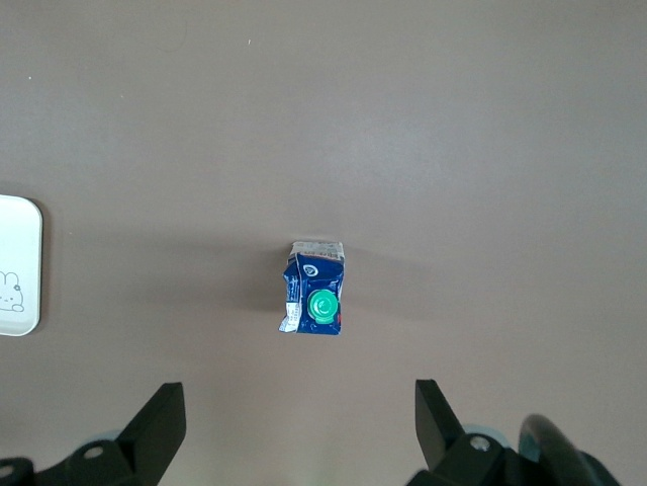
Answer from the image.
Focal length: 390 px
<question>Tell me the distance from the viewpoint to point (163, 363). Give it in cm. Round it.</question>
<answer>It's 63 cm away.</answer>
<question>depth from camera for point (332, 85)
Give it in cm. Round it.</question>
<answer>Somewhere near 57 cm.</answer>
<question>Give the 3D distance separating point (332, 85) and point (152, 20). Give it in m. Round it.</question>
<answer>My estimate is 0.28 m.</answer>
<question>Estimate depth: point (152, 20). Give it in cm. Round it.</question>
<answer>Looks like 56 cm.</answer>
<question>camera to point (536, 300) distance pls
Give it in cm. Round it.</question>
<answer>62 cm, roughly.</answer>
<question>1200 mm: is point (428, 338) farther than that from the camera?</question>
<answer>No</answer>
